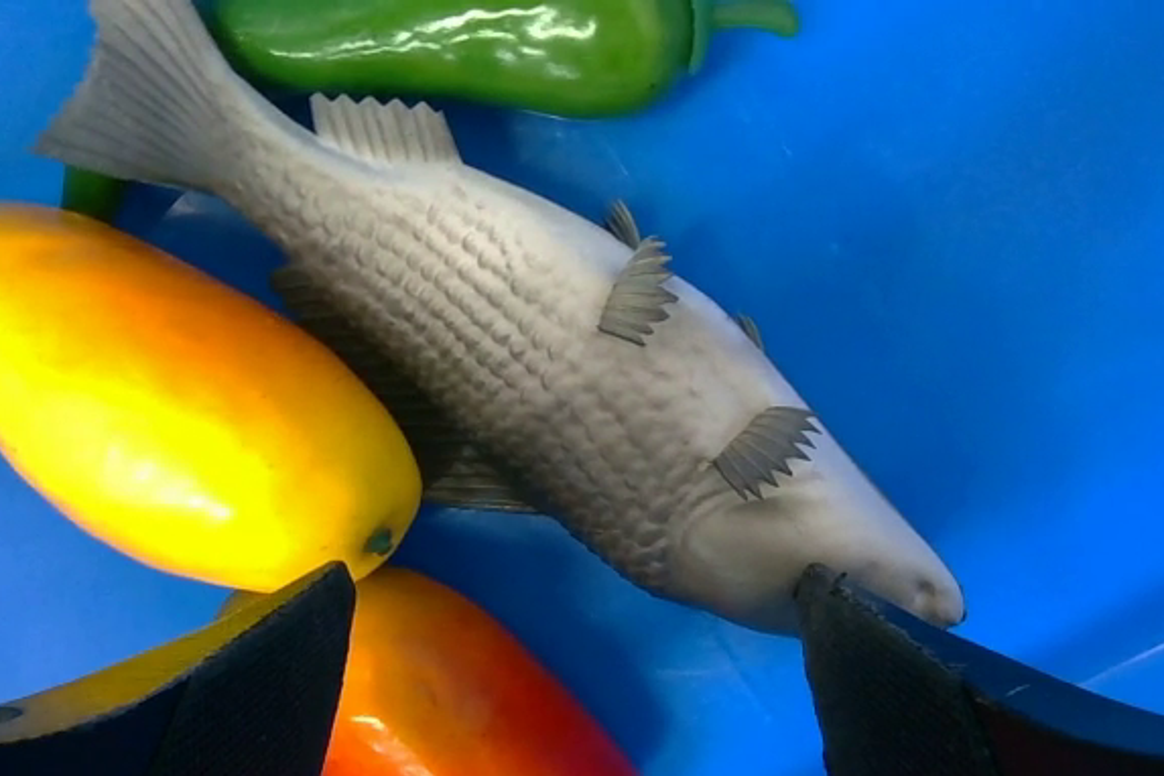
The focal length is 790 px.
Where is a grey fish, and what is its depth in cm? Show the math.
Location: (527, 386)
Opposite edges: (74, 95), (964, 615)
Apparent size = √((964 − 74)² + (615 − 95)²) = 1031 px
Physical size ≈ 19.9 cm
Distance = focal length × physical size ÷ apparent size = 790 × 19.9 ÷ 1031 = 15.2 cm
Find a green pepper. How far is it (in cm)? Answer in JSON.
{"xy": [466, 51], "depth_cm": 14.8}
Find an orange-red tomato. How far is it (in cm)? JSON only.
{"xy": [476, 752], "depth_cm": 16.7}
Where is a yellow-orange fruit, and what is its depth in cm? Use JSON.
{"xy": [141, 405], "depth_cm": 13.8}
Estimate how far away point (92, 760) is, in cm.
6.9
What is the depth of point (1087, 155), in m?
0.159
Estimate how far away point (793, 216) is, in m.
0.169
